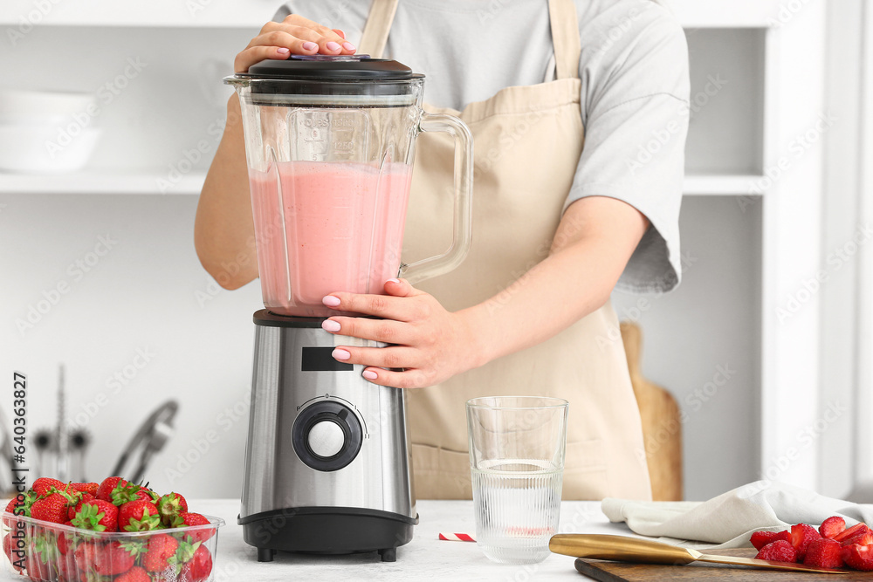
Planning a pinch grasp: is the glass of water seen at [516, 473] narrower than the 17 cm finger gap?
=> yes
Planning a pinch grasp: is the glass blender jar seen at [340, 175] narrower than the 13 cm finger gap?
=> no
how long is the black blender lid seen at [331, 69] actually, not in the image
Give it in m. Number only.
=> 0.136
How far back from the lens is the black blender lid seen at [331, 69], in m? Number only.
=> 0.958
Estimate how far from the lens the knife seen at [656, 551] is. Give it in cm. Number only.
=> 94.9
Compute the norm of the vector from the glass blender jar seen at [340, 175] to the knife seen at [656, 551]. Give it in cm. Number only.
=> 37.7
